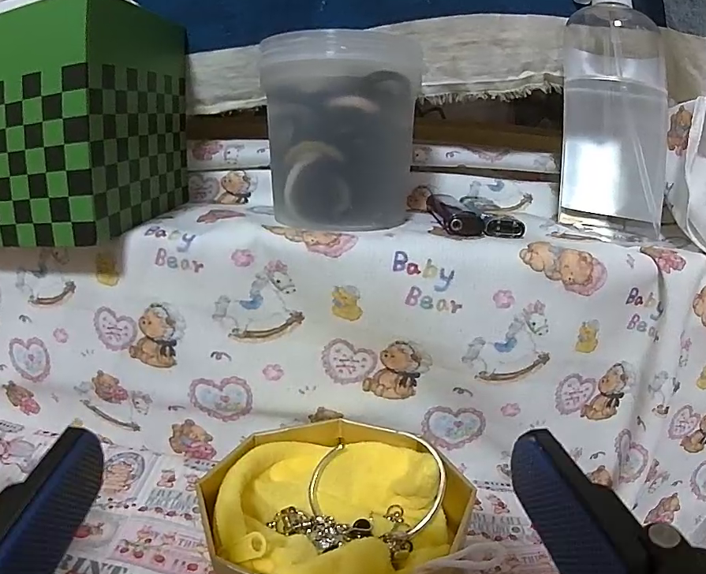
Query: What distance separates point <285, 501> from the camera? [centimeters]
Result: 22.0
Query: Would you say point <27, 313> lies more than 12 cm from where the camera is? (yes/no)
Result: yes
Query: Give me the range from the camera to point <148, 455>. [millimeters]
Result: 266
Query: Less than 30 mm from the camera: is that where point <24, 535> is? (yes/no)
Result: no
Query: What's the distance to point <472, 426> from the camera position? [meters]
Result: 0.259
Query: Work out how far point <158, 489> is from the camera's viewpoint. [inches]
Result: 9.5
